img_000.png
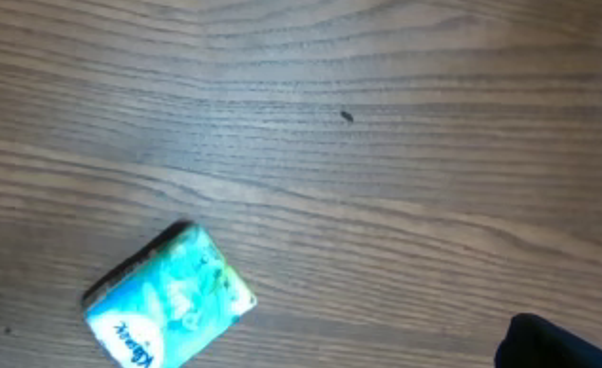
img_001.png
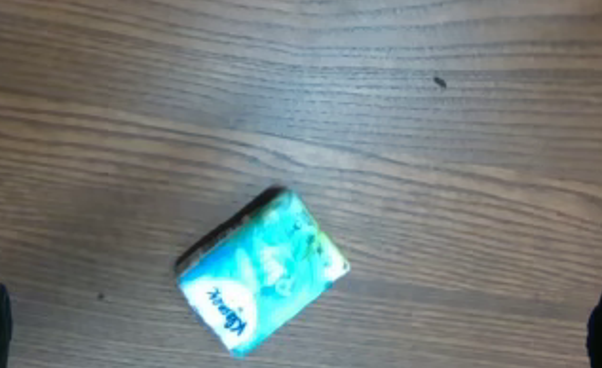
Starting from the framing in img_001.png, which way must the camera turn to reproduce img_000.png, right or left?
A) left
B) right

B

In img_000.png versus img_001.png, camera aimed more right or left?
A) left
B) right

B

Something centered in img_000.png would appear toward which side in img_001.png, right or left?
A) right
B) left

A

